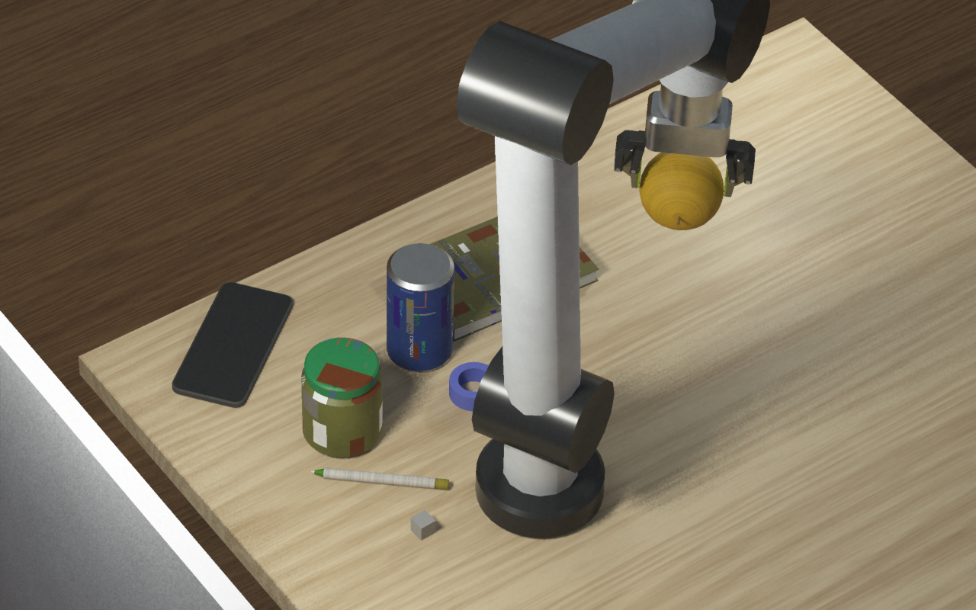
<question>Work out how far the surface at (x=7, y=165) is from the camera's viewpoint. Measure in feet. Spell it out.</question>
<answer>Sixteen feet</answer>
<question>Length of the straight line joining the surface at (x=644, y=364) and the pen @ (x=383, y=478) (feet)? Spell it out.</question>
<answer>One foot</answer>
<question>Please report the distance between the lens and the can @ (x=419, y=306). Measure in feet. Spell it out.</question>
<answer>Twelve feet</answer>
<question>Is the surface at (x=705, y=176) nearer to the camera than the surface at (x=277, y=169), or the other way round?</question>
<answer>The surface at (x=705, y=176)</answer>
